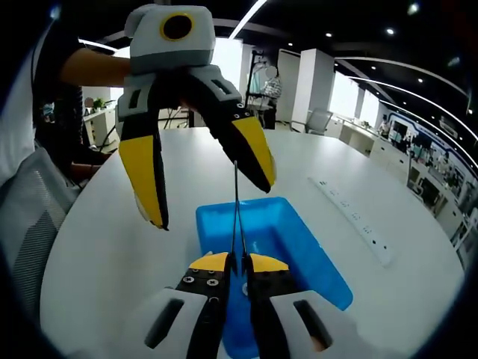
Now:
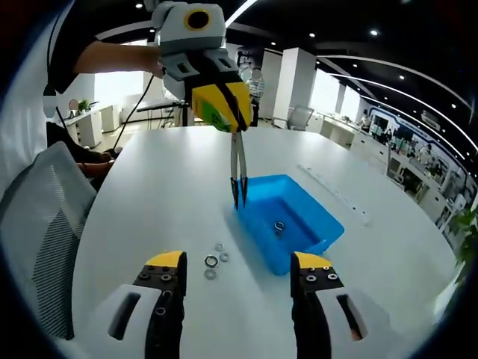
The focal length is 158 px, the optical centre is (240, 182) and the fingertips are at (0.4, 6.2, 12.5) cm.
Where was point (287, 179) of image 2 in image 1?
[284, 205]
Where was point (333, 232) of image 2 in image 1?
[341, 300]
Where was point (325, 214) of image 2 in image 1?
[329, 266]
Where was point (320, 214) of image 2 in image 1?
[323, 264]
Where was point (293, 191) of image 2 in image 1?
[291, 222]
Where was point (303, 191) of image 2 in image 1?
[303, 226]
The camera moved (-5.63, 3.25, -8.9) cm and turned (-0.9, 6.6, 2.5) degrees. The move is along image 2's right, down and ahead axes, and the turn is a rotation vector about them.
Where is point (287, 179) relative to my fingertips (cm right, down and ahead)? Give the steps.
Same point in image 1: (284, 205)
Lens distortion: small
Corrected for the turn = (284, 205) rotated by (0.9, -6.6, -2.5) degrees = (266, 200)
Parallax in x = 266 - 287 = -21 px
Pixels from centre = 266 - 240 = 26 px
Depth = (focal length * move right - pixels from centre * move ahead) / parallax = (158 * (-5.63) - 26 * (-8.9)) / (-21) = (-889.54 - (-231.4)) / (-21) = -658.14 / (-21) = 31.3 cm
Right of the camera ~ 9.7 cm
Down from the camera ~ -0.6 cm
From the fingertips = (right, down, depth) - fingertips = (9.7, -0.6, 31.3) - (0.4, 6.2, 12.5) = (9.3, -6.8, 18.8) cm
If I closed now, would that point be between the fingertips? no
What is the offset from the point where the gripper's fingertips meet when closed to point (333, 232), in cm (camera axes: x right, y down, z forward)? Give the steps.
Same point in image 1: (341, 300)
Lens distortion: too large to triangulate
Depth by eye ~ 21.0 cm
Right of the camera ~ 14.8 cm
Down from the camera ~ 7.8 cm
From the fingertips = (right, down, depth) - fingertips = (14.8, 7.8, 21.0) - (0.4, 6.2, 12.5) = (14.4, 1.6, 8.5) cm
If I closed now, would that point be between the fingertips? no
